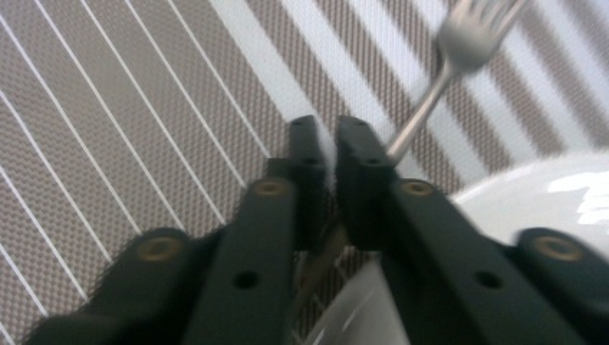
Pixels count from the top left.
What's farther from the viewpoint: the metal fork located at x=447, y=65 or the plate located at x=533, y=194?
the metal fork
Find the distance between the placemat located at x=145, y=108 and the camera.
4.3 inches
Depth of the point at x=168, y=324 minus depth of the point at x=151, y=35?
-2.3 inches
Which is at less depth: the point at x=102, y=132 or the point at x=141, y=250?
the point at x=141, y=250
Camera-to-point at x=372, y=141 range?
3.7 inches
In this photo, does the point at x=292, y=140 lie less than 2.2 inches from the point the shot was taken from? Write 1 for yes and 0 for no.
0
